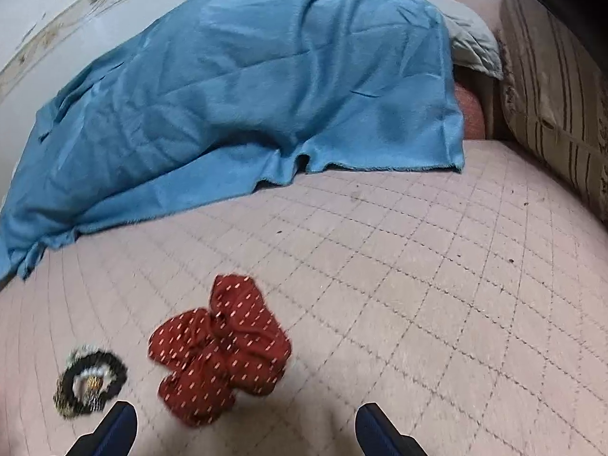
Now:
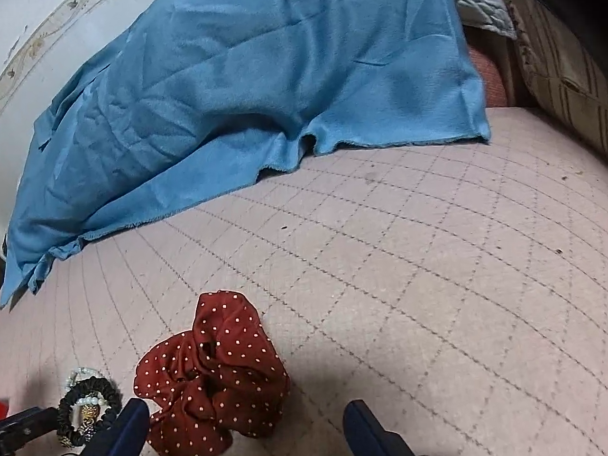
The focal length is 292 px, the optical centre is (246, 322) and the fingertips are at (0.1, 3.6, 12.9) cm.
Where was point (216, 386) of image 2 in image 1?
[227, 350]
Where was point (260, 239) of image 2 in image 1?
[258, 240]
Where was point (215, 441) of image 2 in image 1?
[226, 396]
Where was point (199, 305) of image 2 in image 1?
[215, 284]
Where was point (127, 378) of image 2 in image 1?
[133, 352]
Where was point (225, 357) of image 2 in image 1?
[238, 325]
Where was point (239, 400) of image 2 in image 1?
[248, 360]
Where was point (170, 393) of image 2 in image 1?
[183, 358]
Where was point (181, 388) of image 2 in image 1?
[193, 354]
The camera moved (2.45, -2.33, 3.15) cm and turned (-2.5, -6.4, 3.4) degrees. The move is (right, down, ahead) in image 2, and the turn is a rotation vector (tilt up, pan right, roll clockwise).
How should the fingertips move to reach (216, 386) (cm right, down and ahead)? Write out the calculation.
Same point in image 1: (227, 350)
Lens distortion: small
With the camera's turn undone = (227, 350) rotated by (2.5, 6.4, -3.4) degrees = (261, 337)
Shift in y = 337 − 386 = -49 px
Pixels from centre = 337 − 322 = 15 px
Depth = (focal length × move down − pixels from centre × move ahead) / shift = (292 × (-2.33) − 15 × 3.15) / (-49) = (-680.36 − 47.25) / (-49) = -727.61 / (-49) = 14.8 cm
Right of the camera = (x − centre x) × depth / focal length = (216 − 246) × 14.8 / 292 = -1.5 cm
Down from the camera = (y − centre y) × depth / focal length = (386 − 322) × 14.8 / 292 = 3.2 cm
From the fingertips = (right, down, depth) − fingertips = (-1.5, 3.2, 14.8) − (0.1, 3.6, 12.9) = (-1.6, -0.4, 1.9) cm
Between the fingers? no
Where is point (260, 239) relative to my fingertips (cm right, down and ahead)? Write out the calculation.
Same point in image 1: (258, 240)
Lens distortion: small
With the camera's turn undone = (258, 240) rotated by (2.5, 6.4, -3.4) degrees = (286, 224)
Shift in x = 286 − 260 = 26 px
Pixels from centre = 286 − 246 = 40 px
Depth = (focal length × move right − pixels from centre × move ahead) / shift = (292 × 2.45 − 40 × 3.15) / 26 = (715.4 − 126) / 26 = 589.4 / 26 = 22.7 cm
Right of the camera ≈ 1.2 cm
Down from the camera ≈ -6.7 cm
From the fingertips = (right, down, depth) − fingertips = (1.2, -6.7, 22.7) − (0.1, 3.6, 12.9) = (1.1, -10.3, 9.8) cm
Between the fingers? no
